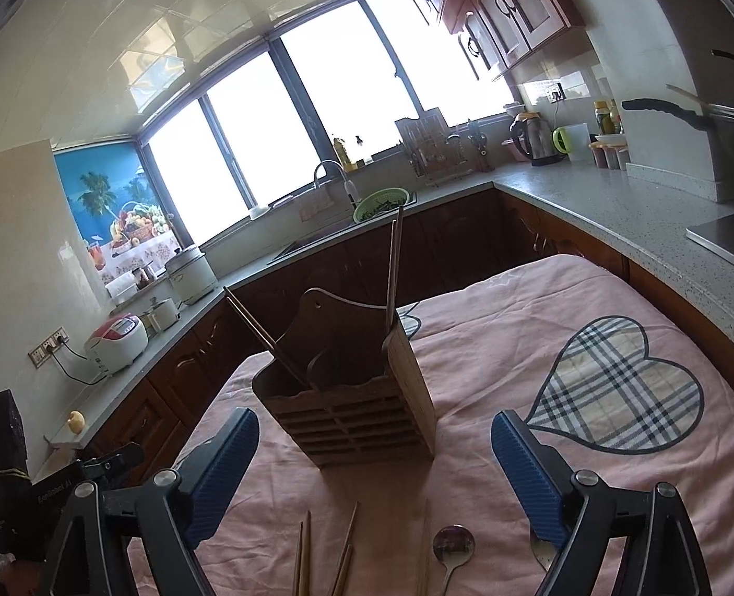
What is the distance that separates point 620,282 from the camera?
39.0 centimetres

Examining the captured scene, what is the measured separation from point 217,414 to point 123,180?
6.891 feet

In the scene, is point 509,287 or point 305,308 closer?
point 305,308

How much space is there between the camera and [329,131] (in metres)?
1.813

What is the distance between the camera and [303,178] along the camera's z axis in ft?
6.399

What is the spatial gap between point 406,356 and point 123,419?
1086 millimetres

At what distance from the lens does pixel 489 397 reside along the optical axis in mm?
327

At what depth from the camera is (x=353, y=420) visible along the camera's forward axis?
0.284m

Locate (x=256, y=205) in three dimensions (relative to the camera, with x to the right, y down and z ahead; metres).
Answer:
(-0.737, -0.622, 1.998)

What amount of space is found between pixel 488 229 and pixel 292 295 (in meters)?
0.974

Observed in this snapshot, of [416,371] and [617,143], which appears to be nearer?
[416,371]

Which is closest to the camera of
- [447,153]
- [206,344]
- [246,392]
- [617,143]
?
[246,392]

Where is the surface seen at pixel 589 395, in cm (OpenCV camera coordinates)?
(22.6, 9.5, 25.9)

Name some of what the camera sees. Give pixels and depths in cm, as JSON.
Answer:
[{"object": "metal spoon", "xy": [451, 552], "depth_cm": 18.2}, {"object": "wooden utensil holder", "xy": [361, 398], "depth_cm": 26.7}]

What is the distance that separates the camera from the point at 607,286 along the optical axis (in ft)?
1.262

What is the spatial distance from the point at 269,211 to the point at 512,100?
5.711 feet

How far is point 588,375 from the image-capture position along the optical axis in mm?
279

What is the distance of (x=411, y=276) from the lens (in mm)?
1458
